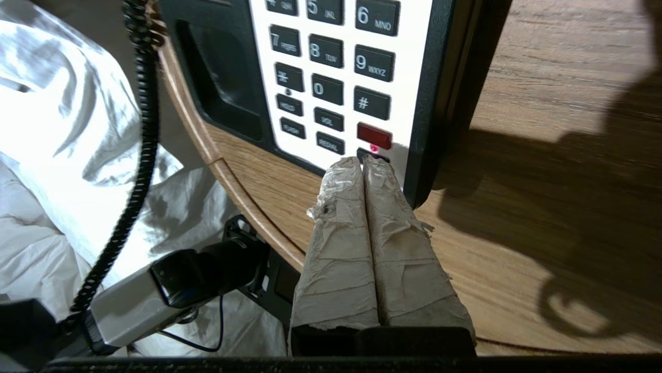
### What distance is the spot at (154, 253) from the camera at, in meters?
The camera is 0.661 m from the spot at (154, 253).

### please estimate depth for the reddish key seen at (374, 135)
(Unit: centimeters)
Around 13.4 cm.

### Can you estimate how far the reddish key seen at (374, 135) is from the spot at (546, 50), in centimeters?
6.7 cm

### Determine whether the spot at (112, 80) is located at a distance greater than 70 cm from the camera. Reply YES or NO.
NO

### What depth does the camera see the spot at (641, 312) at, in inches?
5.4 in.

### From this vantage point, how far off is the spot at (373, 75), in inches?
It's about 4.7 in away.

